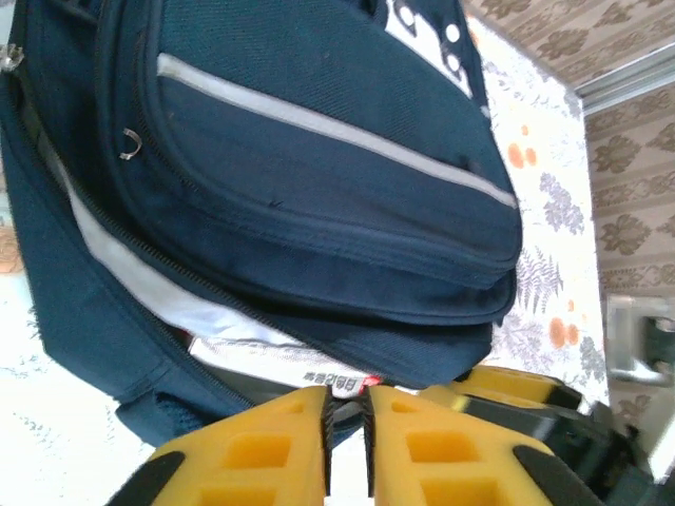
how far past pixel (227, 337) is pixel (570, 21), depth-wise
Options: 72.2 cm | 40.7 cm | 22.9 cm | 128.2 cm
40.7 cm
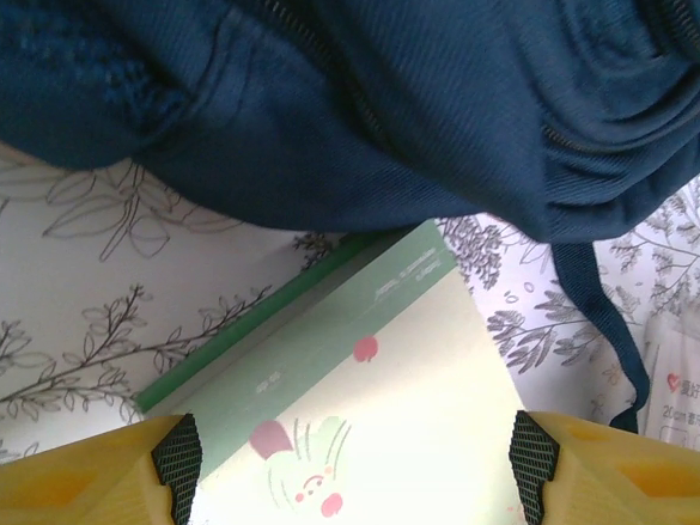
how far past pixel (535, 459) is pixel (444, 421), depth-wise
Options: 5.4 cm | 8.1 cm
5.4 cm
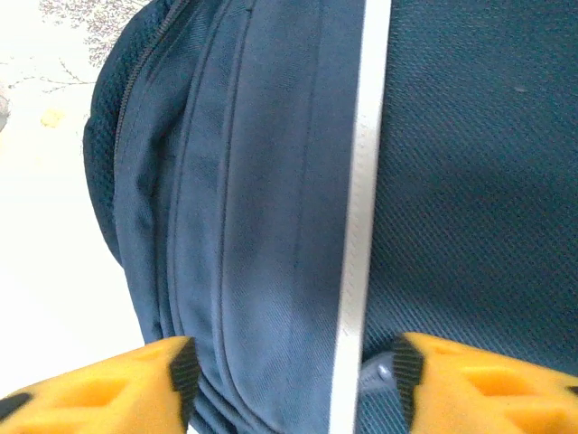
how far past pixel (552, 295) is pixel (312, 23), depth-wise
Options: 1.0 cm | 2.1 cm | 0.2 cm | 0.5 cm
2.1 cm
